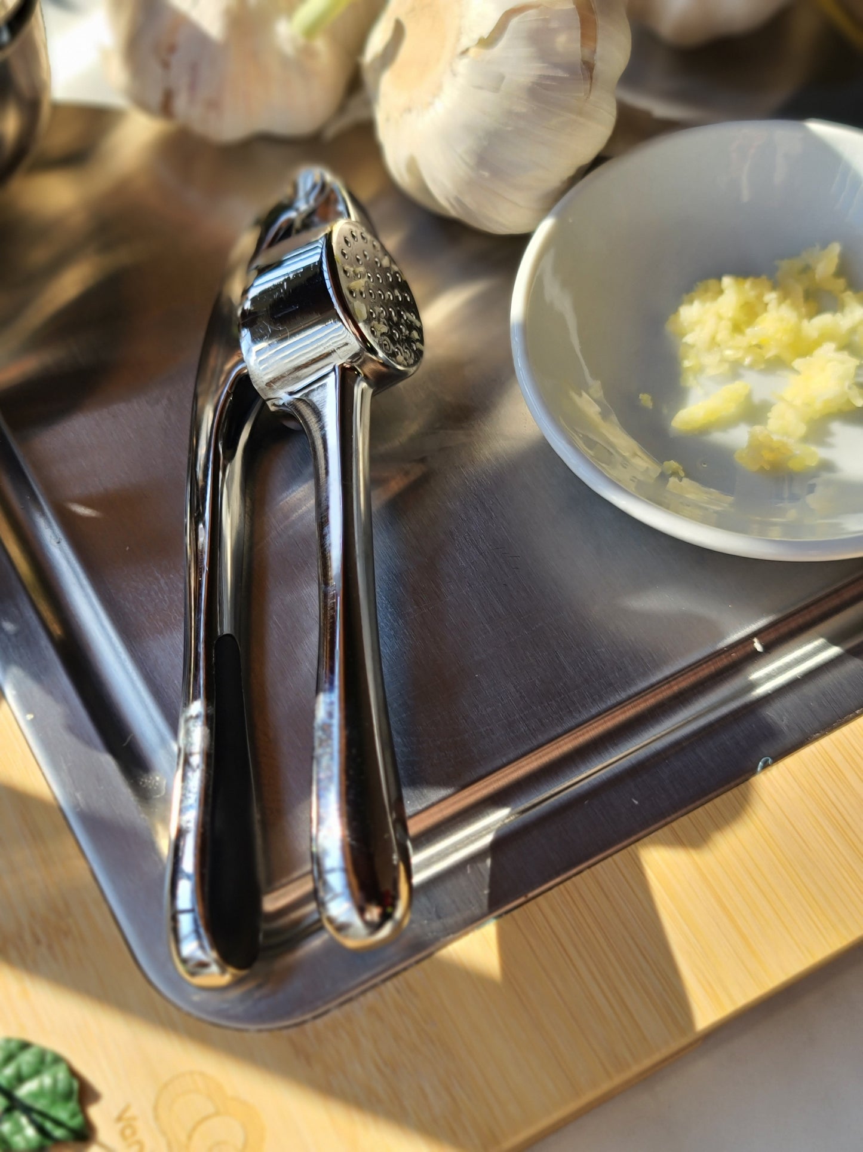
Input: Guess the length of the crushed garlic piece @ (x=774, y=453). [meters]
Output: 0.016
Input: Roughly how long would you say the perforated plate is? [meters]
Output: 0.032
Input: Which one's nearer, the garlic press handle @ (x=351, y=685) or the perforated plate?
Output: garlic press handle
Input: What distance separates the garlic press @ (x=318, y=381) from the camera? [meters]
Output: 0.278
